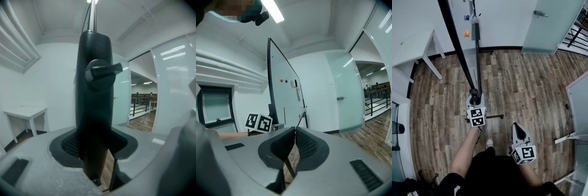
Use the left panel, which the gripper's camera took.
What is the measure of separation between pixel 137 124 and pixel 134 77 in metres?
2.78

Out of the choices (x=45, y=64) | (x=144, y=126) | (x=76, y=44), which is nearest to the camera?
(x=45, y=64)

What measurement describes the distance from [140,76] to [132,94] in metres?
1.16

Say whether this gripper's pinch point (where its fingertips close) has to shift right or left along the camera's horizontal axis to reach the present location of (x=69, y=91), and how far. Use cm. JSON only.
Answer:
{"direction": "left", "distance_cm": 67.5}

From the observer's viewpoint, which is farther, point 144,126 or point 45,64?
point 144,126

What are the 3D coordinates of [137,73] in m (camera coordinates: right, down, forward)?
(1.984, -1.188, 2.499)

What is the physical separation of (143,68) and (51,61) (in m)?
4.14

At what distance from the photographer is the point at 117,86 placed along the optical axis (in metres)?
1.70

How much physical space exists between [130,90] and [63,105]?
212.8cm

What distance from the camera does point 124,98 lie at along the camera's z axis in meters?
1.83

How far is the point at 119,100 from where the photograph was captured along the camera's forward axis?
1756 mm

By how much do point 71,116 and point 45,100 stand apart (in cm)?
74.5

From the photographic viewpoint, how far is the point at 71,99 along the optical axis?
129.5cm

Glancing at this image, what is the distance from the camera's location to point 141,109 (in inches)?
121.05

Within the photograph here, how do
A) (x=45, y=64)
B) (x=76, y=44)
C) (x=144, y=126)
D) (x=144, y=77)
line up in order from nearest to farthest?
1. (x=45, y=64)
2. (x=76, y=44)
3. (x=144, y=126)
4. (x=144, y=77)

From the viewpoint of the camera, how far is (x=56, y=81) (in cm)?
114.3

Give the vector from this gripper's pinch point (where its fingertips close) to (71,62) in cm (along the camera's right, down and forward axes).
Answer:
(-67.0, -94.9, 111.5)

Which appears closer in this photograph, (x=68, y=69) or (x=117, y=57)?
(x=68, y=69)

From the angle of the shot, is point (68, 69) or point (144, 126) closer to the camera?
point (68, 69)

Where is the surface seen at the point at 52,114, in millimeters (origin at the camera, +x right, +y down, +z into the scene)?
(-1110, 416, 1145)

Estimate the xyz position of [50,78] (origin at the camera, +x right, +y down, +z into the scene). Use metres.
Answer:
(-1.122, -0.454, 1.089)

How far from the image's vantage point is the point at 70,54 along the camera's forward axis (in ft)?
3.94

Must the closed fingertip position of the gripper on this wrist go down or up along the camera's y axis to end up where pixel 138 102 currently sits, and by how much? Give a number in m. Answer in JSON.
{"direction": "down", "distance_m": 0.208}

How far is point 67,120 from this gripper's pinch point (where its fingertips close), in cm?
149.6

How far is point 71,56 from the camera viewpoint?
3.990 ft

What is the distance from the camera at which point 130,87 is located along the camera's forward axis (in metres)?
1.91

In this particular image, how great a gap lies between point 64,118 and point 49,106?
47.4 cm
